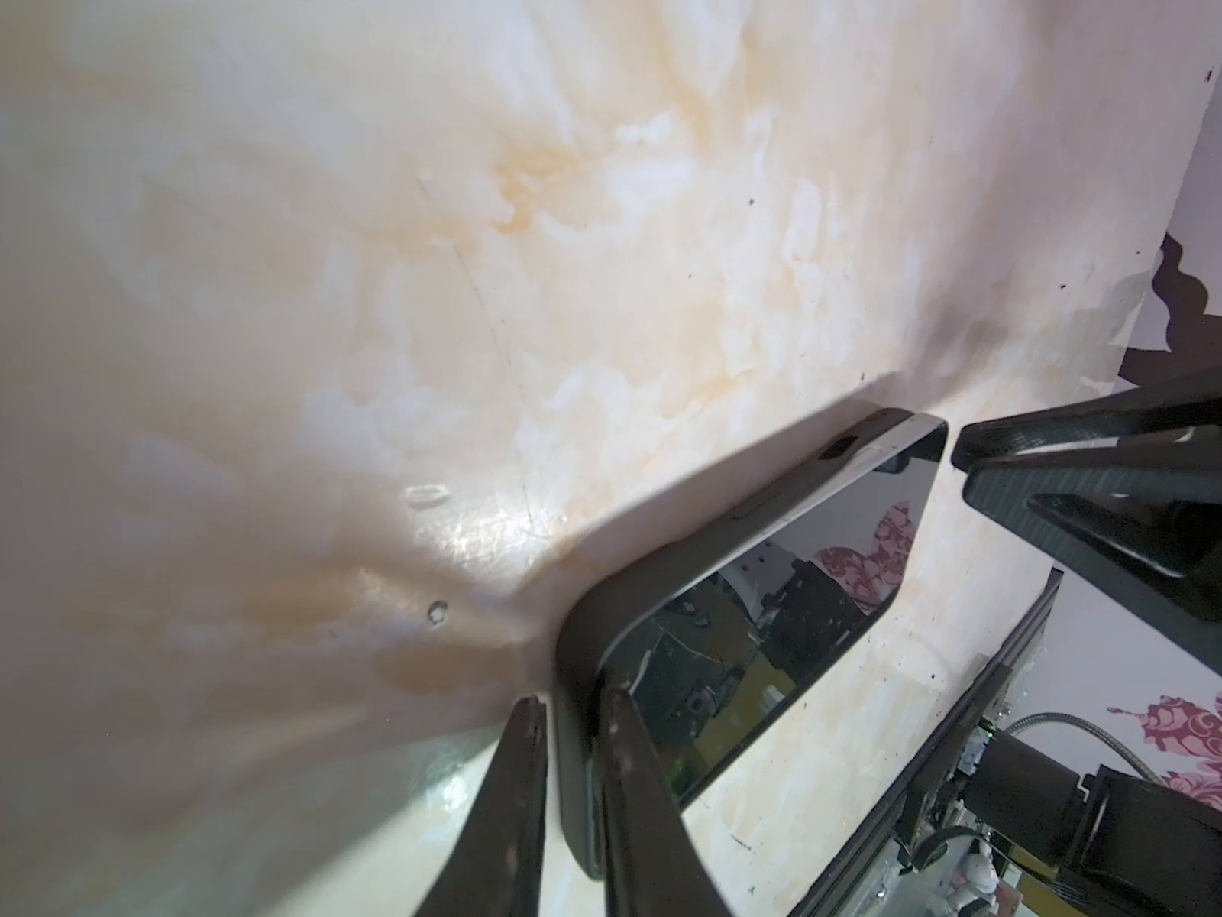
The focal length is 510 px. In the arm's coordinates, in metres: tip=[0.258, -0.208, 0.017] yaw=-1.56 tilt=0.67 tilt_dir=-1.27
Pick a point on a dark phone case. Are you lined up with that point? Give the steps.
Dark phone case: pixel (577, 699)
Going straight down, the gripper lands at: (565, 733)
Offset right in the picture ≈ 0.003 m
Offset up in the picture ≈ 0.006 m
Picture right, in the arm's axes = (cos(yaw), sin(yaw)) = (cos(-1.56), sin(-1.56)) = (0.011, -1.000)
Picture up, in the arm's axes = (-sin(yaw), cos(yaw)) = (1.000, 0.011)
Move = offset right × picture right + offset up × picture up = 0.003 × (0.011, -1.000) + 0.006 × (1.000, 0.011) = (0.006, -0.003) m
Target = tip + move = (0.258, -0.208) + (0.006, -0.003) = (0.264, -0.211) m
Distance to move = √(0.006² + (-0.003)²) = 0.007 m
Lined up (within 0.02 m)? 0.007 < 0.02, so yes
